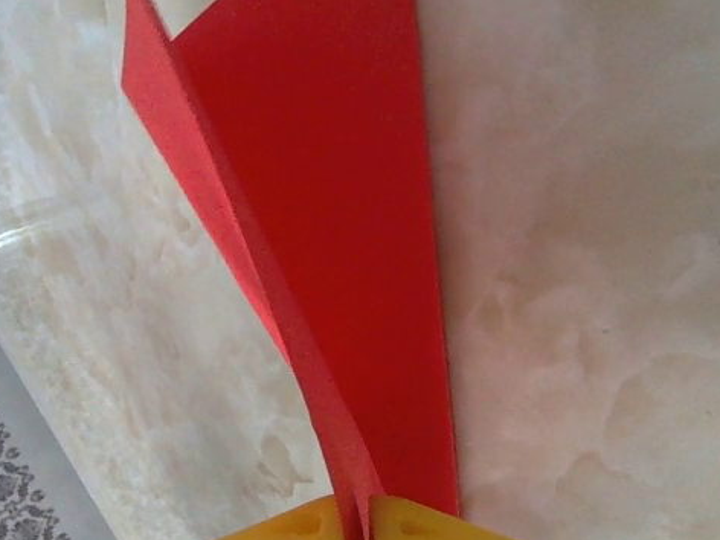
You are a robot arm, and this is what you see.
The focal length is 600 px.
depth difference (the surface at (55, 386) farther than the surface at (379, 433)) (mm) = 400
depth difference (the surface at (238, 456) farther than the surface at (607, 420)) (mm) = 161
depth difference (the surface at (189, 504) farther than the surface at (319, 34)) (mm) = 250
line length the surface at (55, 386) to the surface at (400, 98) (mm) = 546
